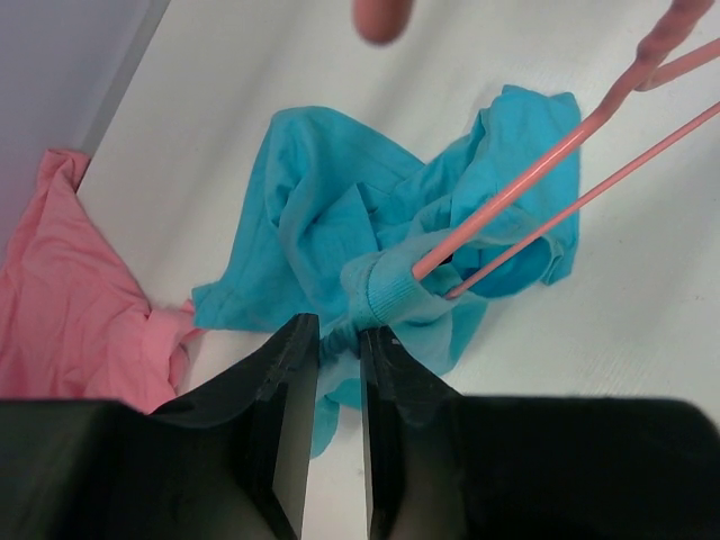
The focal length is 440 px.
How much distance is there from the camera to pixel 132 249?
46.0 centimetres

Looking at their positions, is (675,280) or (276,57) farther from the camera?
(276,57)

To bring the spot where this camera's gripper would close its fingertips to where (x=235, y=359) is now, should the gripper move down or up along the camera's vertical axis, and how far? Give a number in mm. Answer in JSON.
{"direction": "down", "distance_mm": 65}

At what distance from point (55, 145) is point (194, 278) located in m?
0.221

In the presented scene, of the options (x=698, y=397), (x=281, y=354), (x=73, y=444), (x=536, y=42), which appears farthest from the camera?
(x=536, y=42)

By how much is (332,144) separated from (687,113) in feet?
0.990

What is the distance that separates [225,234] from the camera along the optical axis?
1.441ft

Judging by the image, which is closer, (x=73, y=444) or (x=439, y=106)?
(x=73, y=444)

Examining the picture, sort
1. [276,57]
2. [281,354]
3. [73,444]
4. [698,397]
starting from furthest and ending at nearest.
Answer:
1. [276,57]
2. [698,397]
3. [281,354]
4. [73,444]

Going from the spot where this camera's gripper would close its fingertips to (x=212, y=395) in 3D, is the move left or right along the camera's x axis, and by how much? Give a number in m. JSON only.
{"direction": "left", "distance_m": 0.021}

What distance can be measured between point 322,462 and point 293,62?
0.388m

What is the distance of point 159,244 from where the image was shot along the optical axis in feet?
1.488

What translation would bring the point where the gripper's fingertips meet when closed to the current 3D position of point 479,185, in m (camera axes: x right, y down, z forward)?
(0.102, -0.088, 0.191)

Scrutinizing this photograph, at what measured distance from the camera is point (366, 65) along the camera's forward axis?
1.363 ft

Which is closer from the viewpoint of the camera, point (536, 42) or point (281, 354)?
point (281, 354)

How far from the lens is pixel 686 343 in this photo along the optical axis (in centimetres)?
35.5

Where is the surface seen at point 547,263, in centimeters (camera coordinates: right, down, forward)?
(15.0, -1.0, 34.3)

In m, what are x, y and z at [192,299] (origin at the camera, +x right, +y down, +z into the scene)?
(-0.160, 0.023, 0.432)

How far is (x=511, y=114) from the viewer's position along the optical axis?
357mm

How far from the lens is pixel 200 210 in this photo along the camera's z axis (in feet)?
1.461

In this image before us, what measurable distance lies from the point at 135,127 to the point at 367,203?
0.269 metres

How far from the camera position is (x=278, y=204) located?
1.316ft

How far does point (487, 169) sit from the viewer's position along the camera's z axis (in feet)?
1.129

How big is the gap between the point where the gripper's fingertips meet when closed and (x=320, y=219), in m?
0.260

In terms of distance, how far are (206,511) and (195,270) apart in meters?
0.415

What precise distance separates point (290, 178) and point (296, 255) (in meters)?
0.075

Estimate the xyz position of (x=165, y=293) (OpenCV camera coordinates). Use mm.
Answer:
(-195, 17, 450)
